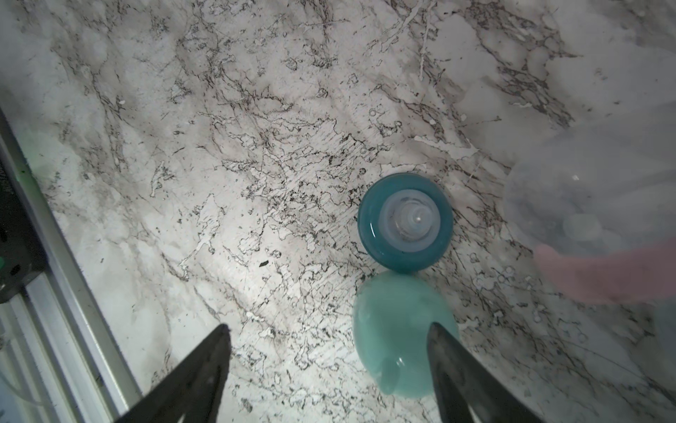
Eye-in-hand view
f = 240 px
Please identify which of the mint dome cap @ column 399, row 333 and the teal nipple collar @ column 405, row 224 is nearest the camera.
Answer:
The mint dome cap.
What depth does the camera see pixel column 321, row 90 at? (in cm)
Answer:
About 20.3 centimetres.
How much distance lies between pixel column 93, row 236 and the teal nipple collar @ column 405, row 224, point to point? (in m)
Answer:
About 0.269 metres.
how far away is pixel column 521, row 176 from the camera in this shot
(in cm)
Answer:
About 17.8 centimetres.
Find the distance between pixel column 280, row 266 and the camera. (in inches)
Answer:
About 7.5 inches.
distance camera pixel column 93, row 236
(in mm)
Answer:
About 213 millimetres.
